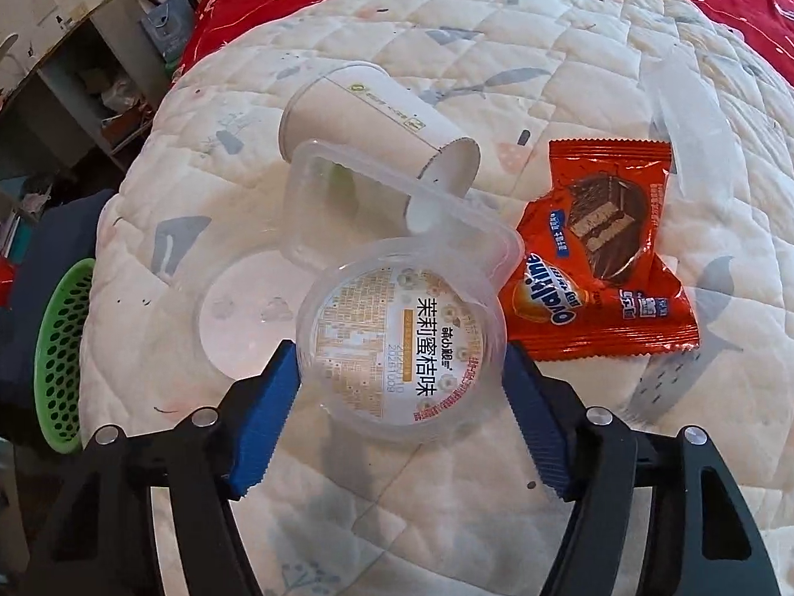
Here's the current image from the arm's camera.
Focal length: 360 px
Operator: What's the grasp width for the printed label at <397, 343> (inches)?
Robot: Just about 2.0 in.
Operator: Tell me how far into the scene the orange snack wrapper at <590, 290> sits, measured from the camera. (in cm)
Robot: 11.7 cm.
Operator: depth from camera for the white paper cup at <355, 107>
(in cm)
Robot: 15.7 cm or so.
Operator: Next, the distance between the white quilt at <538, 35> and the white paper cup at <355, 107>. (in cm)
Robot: It comes to 21.4 cm.
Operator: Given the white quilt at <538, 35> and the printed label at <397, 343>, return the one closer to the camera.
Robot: The printed label sits closer.
